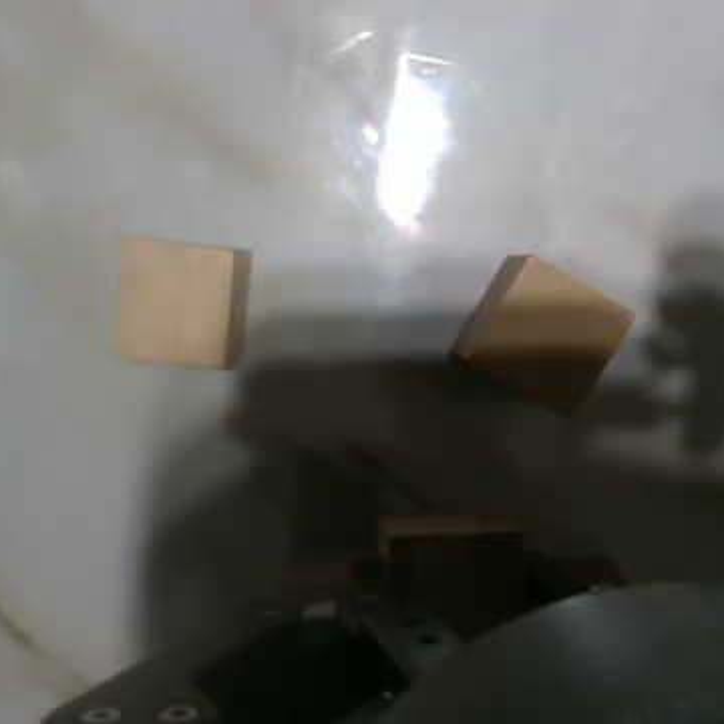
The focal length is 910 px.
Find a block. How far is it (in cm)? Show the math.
Location: (544, 332)
Edges: (512, 387), (574, 279)
Span in the image = sqrt((574 - 512)^2 + (387 - 279)^2) = 125 px
Actual span ≈ 3.0 cm
Depth = focal length * actual span / span in the image = 910 * 3.0 / 125 = 21.8 cm
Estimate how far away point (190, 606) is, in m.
0.266
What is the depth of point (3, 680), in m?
0.273
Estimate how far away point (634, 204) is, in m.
0.245
